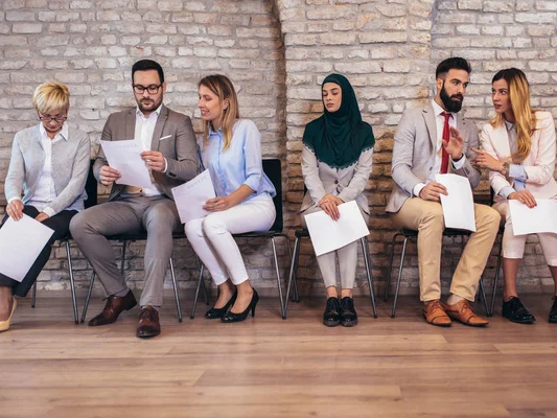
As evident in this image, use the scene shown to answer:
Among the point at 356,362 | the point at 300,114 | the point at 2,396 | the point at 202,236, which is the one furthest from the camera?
the point at 300,114

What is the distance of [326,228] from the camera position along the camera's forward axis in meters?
3.44

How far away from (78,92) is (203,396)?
297cm

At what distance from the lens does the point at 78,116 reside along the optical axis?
4.40m

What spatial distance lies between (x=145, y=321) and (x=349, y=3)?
2.46 meters

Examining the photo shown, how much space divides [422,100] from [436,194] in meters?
0.91

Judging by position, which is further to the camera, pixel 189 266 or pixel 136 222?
pixel 189 266

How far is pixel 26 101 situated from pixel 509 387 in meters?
3.74

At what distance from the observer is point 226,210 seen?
3478 millimetres

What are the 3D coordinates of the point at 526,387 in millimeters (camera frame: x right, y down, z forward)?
(883, 635, 2155)

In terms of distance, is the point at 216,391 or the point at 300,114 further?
the point at 300,114

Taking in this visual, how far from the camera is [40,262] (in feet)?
11.3

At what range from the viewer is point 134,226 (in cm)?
353

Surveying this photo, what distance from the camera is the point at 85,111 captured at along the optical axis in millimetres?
4391

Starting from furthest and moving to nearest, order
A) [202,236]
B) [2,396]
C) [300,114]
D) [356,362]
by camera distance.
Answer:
[300,114], [202,236], [356,362], [2,396]

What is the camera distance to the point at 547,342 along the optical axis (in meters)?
2.83

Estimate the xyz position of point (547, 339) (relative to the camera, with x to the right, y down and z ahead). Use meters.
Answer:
(1.29, 0.62, 2.90)

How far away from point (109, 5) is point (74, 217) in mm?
1785

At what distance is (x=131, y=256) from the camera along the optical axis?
14.3 feet

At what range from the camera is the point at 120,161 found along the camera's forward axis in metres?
3.39

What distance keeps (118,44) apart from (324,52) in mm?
1494

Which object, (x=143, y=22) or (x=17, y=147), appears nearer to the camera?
(x=17, y=147)

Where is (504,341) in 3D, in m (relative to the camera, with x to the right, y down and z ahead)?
(1.07, 0.62, 2.85)
